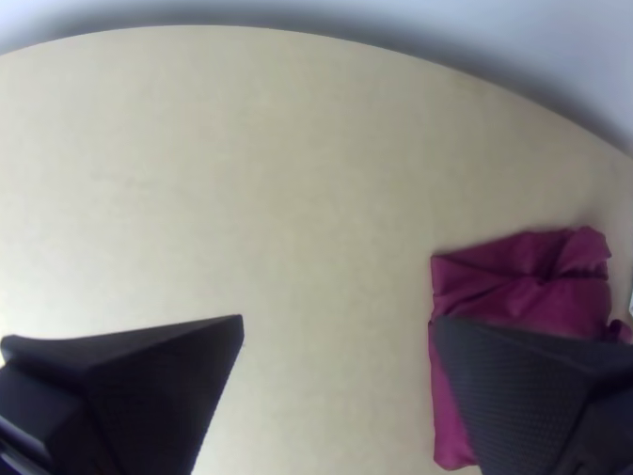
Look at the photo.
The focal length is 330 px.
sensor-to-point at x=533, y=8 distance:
251 millimeters
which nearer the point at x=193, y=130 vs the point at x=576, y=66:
The point at x=193, y=130
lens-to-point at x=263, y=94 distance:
233 millimeters
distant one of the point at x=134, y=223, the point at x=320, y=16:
The point at x=320, y=16
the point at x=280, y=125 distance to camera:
233 millimeters
